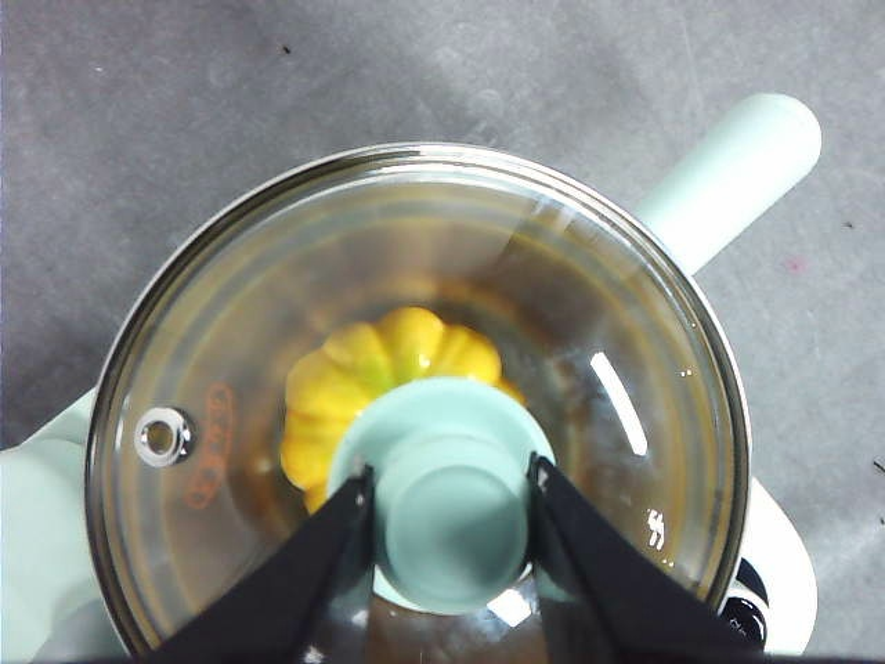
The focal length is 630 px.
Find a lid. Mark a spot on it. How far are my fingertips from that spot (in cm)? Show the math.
Where the fingertips would meet: pixel (457, 483), depth ≈ 12.3 cm
Lid: pixel (468, 263), depth ≈ 17.1 cm
Ahead = object depth - fingertip depth = 17.1 - 12.3 = 4.8 cm
Right of the fingertips ≈ 0.3 cm
Down from the fingertips ≈ -4.9 cm
Distance = √(ahead² + right² + down²) = √(4.8² + 0.3² + (-4.9)²) = 6.9 cm
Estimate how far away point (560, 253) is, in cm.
16.5
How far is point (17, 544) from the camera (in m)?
0.20
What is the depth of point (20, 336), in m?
0.28
